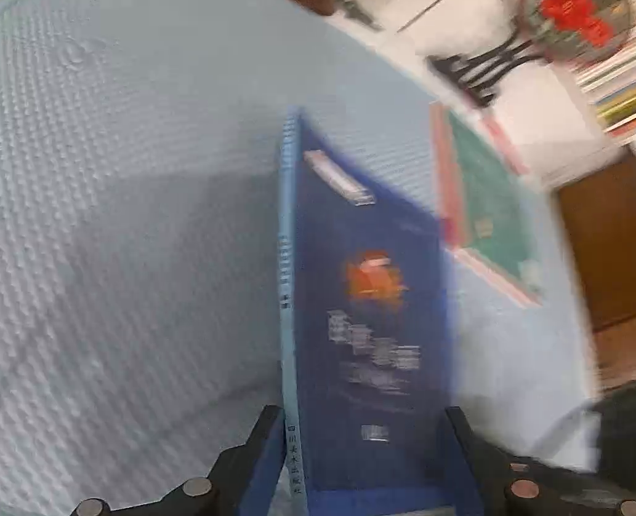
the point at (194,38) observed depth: 22.6 cm
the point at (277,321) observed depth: 17.5 cm
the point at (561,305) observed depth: 44.5 cm
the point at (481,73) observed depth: 53.4 cm
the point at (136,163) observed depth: 16.4 cm
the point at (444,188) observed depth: 33.0 cm
